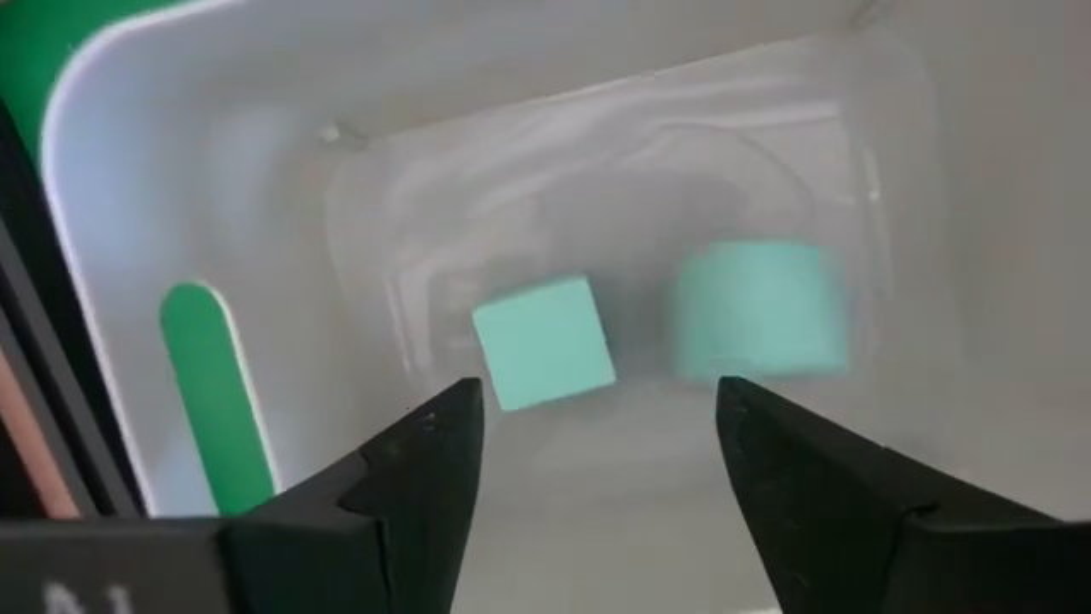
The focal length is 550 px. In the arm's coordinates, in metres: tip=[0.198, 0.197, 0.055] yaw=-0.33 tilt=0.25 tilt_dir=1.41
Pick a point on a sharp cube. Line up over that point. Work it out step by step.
Sharp cube: at (542, 343)
Spot straight below the gripper: (596, 378)
Offset right in the picture ~ -0.014 m
Offset up in the picture ~ 0.008 m
Picture right, in the arm's axes = (cos(yaw), sin(yaw)) = (cos(-0.33), sin(-0.33)) = (0.946, -0.324)
Picture up, in the arm's axes = (-sin(yaw), cos(yaw)) = (0.324, 0.946)
Move = offset right * picture right + offset up * picture up = -0.014 * (0.946, -0.324) + 0.008 * (0.324, 0.946) = (-0.011, 0.012) m
Goal = tip + move = (0.198, 0.197) + (-0.011, 0.012) = (0.187, 0.209) m
Length of the move = sqrt((-0.011)**2 + 0.012**2) = 0.016 m
Lined up before moving (within 0.02 m)? 0.016 < 0.02, so yes
